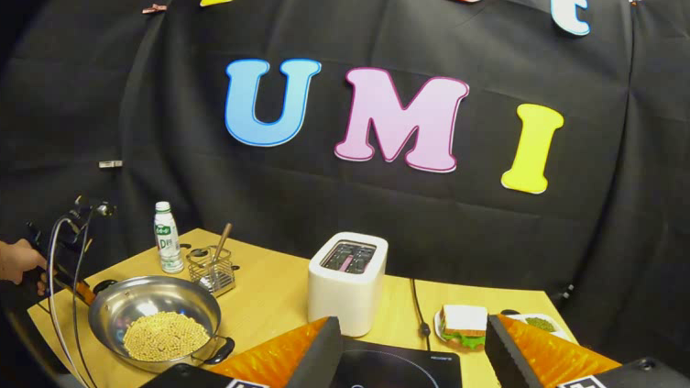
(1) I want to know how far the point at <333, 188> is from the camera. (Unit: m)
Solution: about 0.950 m
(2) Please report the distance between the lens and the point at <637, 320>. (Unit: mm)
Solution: about 504 mm
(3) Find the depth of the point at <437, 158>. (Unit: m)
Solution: about 0.865 m
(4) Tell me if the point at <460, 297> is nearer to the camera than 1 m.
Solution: yes
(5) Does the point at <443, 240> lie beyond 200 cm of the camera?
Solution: no
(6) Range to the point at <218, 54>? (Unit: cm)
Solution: about 88.6 cm
